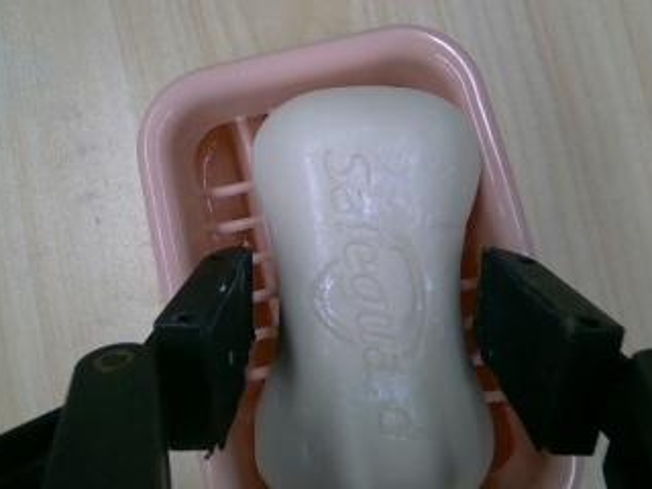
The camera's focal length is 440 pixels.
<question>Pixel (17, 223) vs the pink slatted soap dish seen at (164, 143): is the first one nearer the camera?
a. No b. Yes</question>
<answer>a</answer>
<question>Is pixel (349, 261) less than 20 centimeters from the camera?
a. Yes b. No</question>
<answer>a</answer>
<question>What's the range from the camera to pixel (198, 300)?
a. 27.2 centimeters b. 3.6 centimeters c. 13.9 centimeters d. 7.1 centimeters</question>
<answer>d</answer>
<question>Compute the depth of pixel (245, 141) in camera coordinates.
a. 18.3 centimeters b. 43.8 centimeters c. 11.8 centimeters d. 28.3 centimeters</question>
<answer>c</answer>
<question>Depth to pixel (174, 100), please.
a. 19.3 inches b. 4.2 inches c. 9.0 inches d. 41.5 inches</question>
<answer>b</answer>
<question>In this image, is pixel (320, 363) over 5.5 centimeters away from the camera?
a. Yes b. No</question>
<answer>a</answer>
